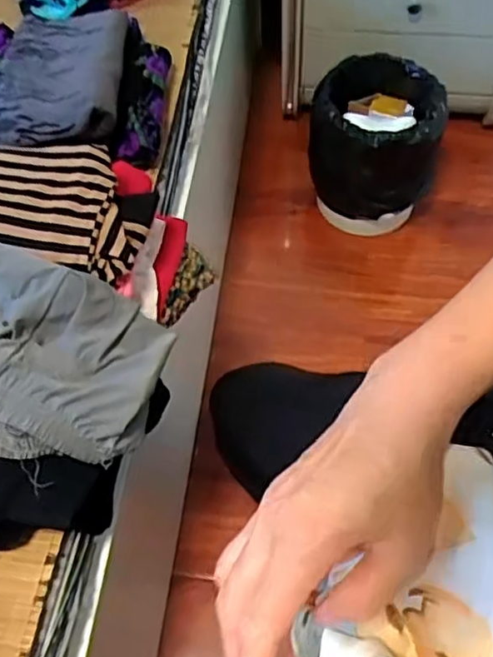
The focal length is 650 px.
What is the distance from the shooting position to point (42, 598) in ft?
1.872

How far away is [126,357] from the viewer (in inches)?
22.99

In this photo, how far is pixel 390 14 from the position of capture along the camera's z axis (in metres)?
1.248

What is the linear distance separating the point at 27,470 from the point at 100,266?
0.193 m

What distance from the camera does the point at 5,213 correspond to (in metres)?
0.625

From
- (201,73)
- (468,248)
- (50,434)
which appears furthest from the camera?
(468,248)

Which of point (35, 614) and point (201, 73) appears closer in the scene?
point (35, 614)

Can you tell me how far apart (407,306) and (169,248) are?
62.2 centimetres

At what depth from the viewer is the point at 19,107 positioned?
77.3cm

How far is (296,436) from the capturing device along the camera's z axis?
24.45 inches

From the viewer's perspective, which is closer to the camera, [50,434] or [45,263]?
[50,434]

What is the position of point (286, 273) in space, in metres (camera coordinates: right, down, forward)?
(0.078, -0.105, 1.243)

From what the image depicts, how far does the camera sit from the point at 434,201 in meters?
1.268

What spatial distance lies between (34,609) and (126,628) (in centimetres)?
36.6

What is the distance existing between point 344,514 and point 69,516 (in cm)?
35.3

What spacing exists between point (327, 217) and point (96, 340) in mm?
821

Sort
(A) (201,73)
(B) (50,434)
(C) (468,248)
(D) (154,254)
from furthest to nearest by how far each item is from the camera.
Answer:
(C) (468,248) → (A) (201,73) → (D) (154,254) → (B) (50,434)

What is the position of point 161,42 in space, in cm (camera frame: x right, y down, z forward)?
(-12.5, -42.1, 96.9)

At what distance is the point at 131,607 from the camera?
900 mm

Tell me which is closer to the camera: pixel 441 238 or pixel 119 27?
pixel 119 27

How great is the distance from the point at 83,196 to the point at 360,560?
1.519ft

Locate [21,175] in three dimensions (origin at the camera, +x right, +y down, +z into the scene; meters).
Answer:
(-0.223, -0.152, 0.653)

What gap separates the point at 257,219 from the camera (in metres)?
1.376
